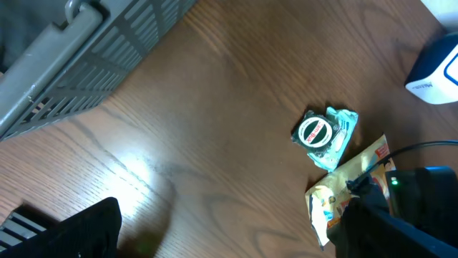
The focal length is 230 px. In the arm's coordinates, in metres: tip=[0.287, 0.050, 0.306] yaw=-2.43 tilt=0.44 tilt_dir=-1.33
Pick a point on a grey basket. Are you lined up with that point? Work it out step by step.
Grey basket: pixel (91, 70)
Going straight down, the gripper lands at: (191, 136)
Gap right in the picture ≈ -0.098 m
Gap up in the picture ≈ 0.078 m
Picture right, in the arm's axes = (cos(yaw), sin(yaw)) = (cos(-2.43), sin(-2.43)) = (-0.757, -0.653)
Picture up, in the arm's axes = (-sin(yaw), cos(yaw)) = (0.653, -0.757)
Move = gap right * picture right + gap up * picture up = -0.098 * (-0.757, -0.653) + 0.078 * (0.653, -0.757) = (0.125, 0.005) m
New position = tip + move = (0.287, 0.050) + (0.125, 0.005) = (0.412, 0.055) m
Distance to move = sqrt(0.125^2 + 0.005^2) = 0.125 m
Lined up (within 0.02 m)? 0.125 >= 0.02, so no
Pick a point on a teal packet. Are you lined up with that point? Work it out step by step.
Teal packet: pixel (342, 117)
Going straight down, the gripper lands at: (191, 136)
Gap right in the picture ≈ 0.267 m
Gap up in the picture ≈ 0.036 m
Picture right, in the arm's axes = (cos(yaw), sin(yaw)) = (cos(-2.43), sin(-2.43)) = (-0.757, -0.653)
Picture up, in the arm's axes = (-sin(yaw), cos(yaw)) = (0.653, -0.757)
Move = gap right * picture right + gap up * picture up = 0.267 * (-0.757, -0.653) + 0.036 * (0.653, -0.757) = (-0.179, -0.202) m
New position = tip + move = (0.287, 0.050) + (-0.179, -0.202) = (0.108, -0.152) m
Distance to move = sqrt((-0.179)^2 + (-0.202)^2) = 0.270 m
Lined up (within 0.02 m)? 0.270 >= 0.02, so no
